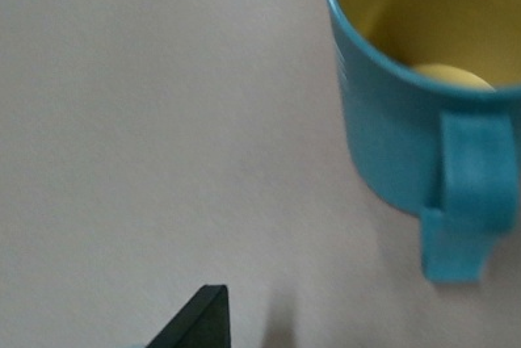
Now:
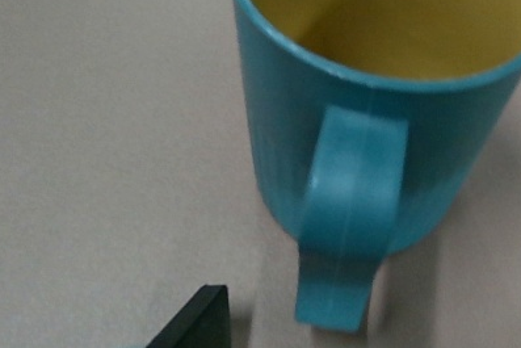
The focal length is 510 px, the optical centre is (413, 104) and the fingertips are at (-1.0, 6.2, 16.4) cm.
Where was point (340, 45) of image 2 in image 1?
[406, 34]
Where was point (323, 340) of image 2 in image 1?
[445, 291]
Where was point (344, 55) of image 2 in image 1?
[412, 46]
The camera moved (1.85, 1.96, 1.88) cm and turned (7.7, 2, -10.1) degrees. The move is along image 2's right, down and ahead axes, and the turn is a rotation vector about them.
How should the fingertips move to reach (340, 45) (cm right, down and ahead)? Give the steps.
In image 1: (406, 34)
Lens distortion: small
Without the rotation = (406, 34) rotated by (-7.7, -2, 10.1) degrees = (395, 101)
Shift in y = 101 - 45 = 56 px
Pixels from centre = 101 - 104 = -3 px
Depth = (focal length * move down - pixels from centre * move ahead) / shift = (510 * 1.96 - (-3) * 1.88) / 56 = (999.6 - (-5.64)) / 56 = 1005.24 / 56 = 18.0 cm
Right of the camera = (x - centre x) * depth / focal length = (340 - 413) * 18.0 / 510 = -2.6 cm
Down from the camera = (y - centre y) * depth / focal length = (45 - 104) * 18.0 / 510 = -2.1 cm
Offset = (right, down, depth) - fingertips = (-2.6, -2.1, 18.0) - (-1.0, 6.2, 16.4) = (-1.6, -8.3, 1.6) cm
Is that point where the fingertips would close? no
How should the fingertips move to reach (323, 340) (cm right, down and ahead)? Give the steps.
In image 1: (445, 291)
Lens distortion: small
Without the rotation = (445, 291) rotated by (-7.7, -2, 10.1) degrees = (387, 374)
Shift in x = 387 - 323 = 64 px
Pixels from centre = 387 - 413 = -26 px
Depth = (focal length * move right - pixels from centre * move ahead) / shift = (510 * 1.85 - (-26) * 1.88) / 64 = (943.5 - (-48.88)) / 64 = 992.38 / 64 = 15.5 cm
Right of the camera = (x - centre x) * depth / focal length = (323 - 413) * 15.5 / 510 = -2.7 cm
Down from the camera = (y - centre y) * depth / focal length = (340 - 104) * 15.5 / 510 = 7.2 cm
Offset = (right, down, depth) - fingertips = (-2.7, 7.2, 15.5) - (-1.0, 6.2, 16.4) = (-1.7, 1.0, -0.9) cm
Is that point where the fingertips would close? yes
